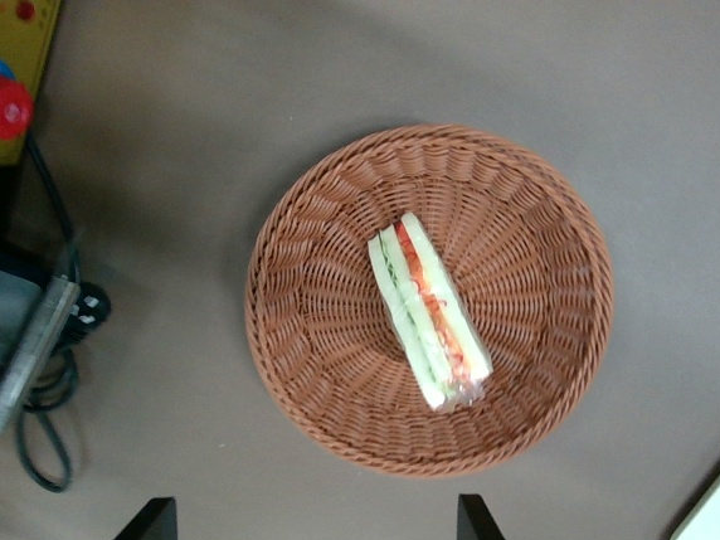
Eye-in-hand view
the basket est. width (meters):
0.288
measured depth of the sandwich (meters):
0.347
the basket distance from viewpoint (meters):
0.402
